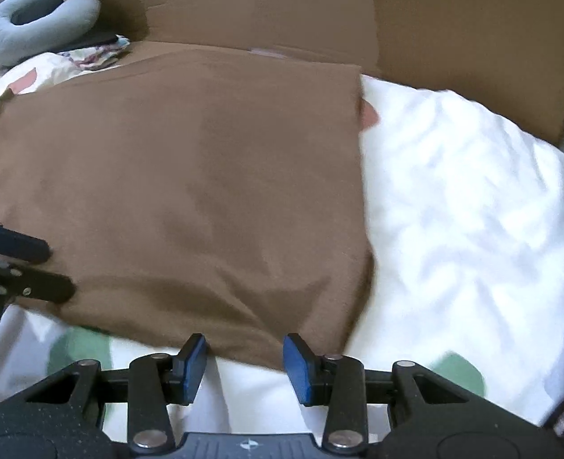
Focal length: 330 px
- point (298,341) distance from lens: 4.6 in
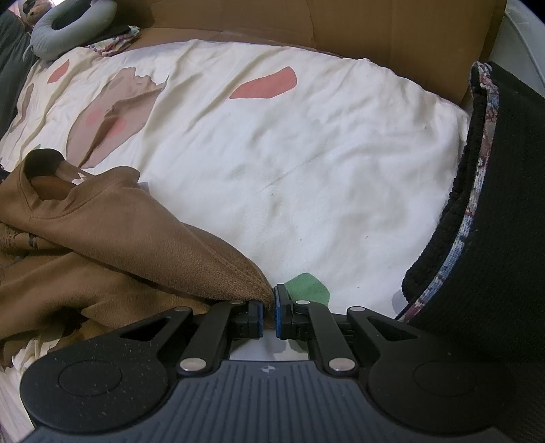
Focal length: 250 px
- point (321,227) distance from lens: 7.2 in
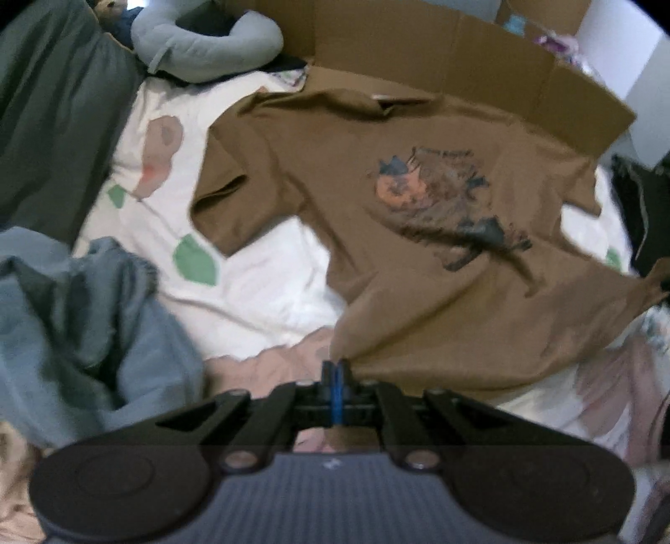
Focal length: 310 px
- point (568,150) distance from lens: 19.0 in
